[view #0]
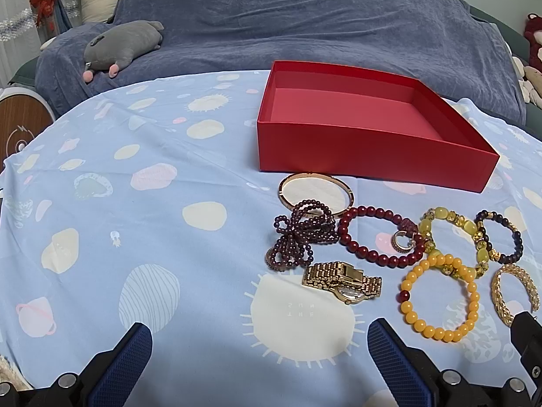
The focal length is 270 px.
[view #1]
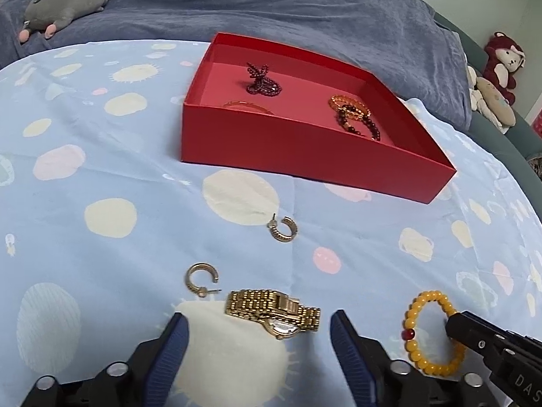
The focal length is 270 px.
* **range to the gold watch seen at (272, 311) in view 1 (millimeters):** 126
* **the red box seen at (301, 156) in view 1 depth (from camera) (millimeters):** 185
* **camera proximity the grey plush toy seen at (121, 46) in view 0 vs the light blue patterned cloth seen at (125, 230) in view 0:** light blue patterned cloth
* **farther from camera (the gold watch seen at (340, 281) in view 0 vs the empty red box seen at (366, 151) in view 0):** empty red box
